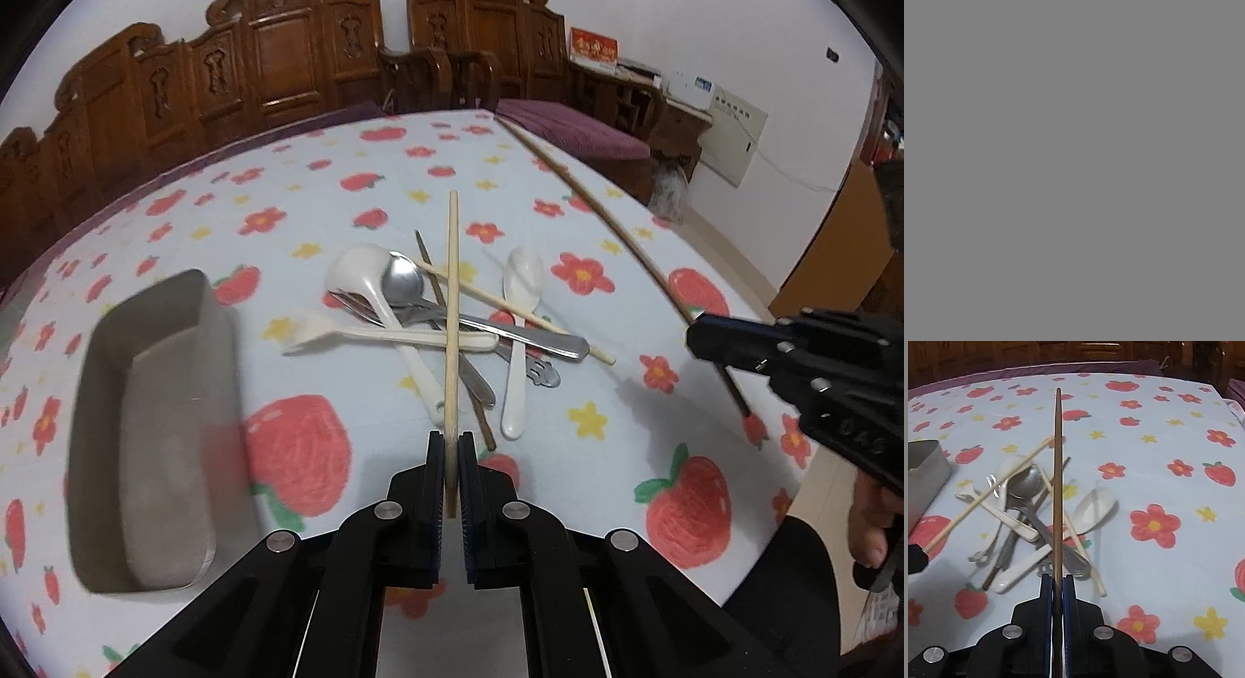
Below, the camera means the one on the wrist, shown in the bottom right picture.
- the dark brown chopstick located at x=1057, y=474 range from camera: 16cm.
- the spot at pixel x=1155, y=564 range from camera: 22cm.
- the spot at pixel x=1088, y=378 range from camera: 59cm.
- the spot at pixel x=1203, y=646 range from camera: 16cm.
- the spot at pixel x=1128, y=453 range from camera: 34cm.
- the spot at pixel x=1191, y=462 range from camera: 32cm.
